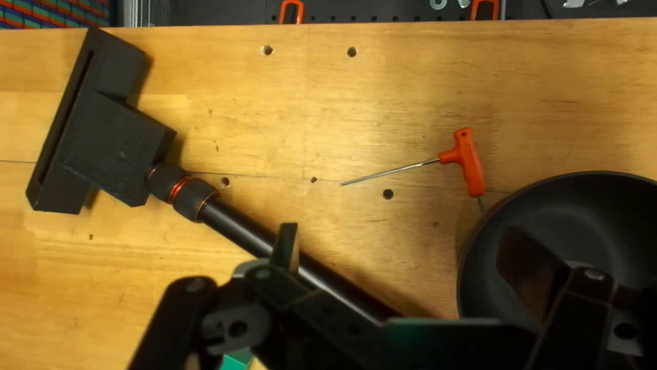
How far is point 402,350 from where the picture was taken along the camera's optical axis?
7.6cm

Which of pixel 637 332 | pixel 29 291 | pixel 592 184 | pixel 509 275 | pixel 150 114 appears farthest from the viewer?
pixel 29 291

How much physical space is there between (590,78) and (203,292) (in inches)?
13.20

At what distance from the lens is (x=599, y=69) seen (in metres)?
0.300

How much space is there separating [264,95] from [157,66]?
11.6 centimetres

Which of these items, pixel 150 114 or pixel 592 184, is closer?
pixel 592 184

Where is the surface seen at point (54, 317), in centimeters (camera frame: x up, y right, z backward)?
(-14.4, -30.3, -41.5)

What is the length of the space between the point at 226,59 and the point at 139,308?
27.0 centimetres

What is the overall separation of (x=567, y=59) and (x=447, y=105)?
0.099 meters

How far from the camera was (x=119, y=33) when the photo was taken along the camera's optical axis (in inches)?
14.96

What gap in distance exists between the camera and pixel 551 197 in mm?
291

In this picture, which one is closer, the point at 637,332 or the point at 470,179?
the point at 637,332

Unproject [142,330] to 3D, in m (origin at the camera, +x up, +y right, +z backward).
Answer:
(-0.151, -0.197, -0.395)

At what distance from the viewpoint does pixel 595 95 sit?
302mm

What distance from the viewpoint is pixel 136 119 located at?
335mm

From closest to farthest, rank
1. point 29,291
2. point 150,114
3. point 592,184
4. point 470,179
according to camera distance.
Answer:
point 592,184 → point 470,179 → point 150,114 → point 29,291

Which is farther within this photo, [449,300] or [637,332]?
[449,300]

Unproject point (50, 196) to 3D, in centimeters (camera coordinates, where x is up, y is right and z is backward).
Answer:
(-0.9, -26.2, -35.4)

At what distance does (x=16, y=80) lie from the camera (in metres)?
0.408

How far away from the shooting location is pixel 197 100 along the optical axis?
370mm

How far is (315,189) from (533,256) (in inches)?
9.29

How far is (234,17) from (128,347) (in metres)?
0.575

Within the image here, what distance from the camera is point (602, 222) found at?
29.8cm
